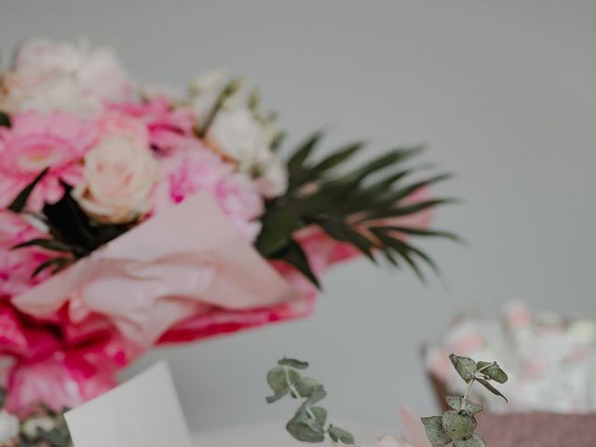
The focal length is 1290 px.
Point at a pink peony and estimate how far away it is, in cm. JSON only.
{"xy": [217, 184], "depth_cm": 87.0}
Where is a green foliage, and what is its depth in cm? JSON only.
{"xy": [351, 206], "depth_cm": 95.5}
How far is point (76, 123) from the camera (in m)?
0.840
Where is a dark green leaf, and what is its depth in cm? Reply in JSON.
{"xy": [45, 245], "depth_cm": 80.0}
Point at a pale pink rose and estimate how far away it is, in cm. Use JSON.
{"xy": [117, 172], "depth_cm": 82.6}
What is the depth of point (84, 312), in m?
0.826
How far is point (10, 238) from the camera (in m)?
0.813
